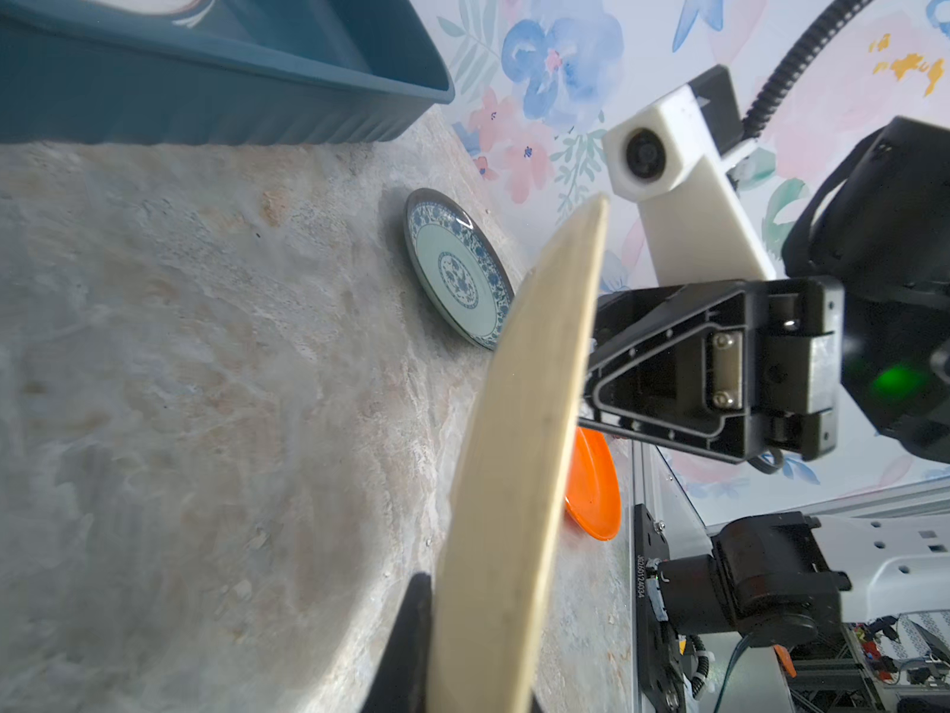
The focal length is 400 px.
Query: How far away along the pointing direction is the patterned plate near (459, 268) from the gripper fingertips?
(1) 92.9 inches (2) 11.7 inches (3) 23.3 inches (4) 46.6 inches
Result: 2
